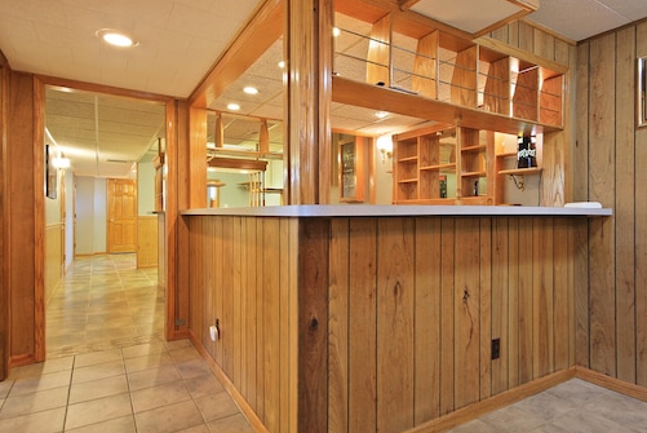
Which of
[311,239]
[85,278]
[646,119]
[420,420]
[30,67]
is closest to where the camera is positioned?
[311,239]

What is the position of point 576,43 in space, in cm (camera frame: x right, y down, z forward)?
(167, -114, 244)

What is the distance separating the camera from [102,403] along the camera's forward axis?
2199 millimetres

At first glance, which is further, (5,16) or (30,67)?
(30,67)

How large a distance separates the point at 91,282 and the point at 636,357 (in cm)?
653

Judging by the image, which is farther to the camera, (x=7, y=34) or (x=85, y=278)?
(x=85, y=278)

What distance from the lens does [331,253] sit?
59.9 inches

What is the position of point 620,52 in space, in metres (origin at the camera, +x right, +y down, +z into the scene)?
(1.80, -1.00, 2.23)

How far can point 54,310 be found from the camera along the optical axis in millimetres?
4254

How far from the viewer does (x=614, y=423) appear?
1.89 metres

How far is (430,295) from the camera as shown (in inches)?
70.2

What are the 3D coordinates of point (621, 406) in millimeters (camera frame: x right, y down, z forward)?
(1643, 1043, 2059)

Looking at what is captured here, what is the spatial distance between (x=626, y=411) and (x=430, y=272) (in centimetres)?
139

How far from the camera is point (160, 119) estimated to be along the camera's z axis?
4.29 metres

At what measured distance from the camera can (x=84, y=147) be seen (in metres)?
5.99

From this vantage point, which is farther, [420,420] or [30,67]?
[30,67]

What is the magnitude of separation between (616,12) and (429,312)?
1979 mm

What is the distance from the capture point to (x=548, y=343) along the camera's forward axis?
2273 mm

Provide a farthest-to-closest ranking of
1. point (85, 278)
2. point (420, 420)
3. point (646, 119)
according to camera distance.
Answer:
point (85, 278), point (646, 119), point (420, 420)

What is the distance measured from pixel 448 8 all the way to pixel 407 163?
356cm

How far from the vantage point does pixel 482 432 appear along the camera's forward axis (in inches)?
71.8

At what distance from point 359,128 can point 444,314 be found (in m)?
3.61

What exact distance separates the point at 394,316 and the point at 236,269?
925 mm
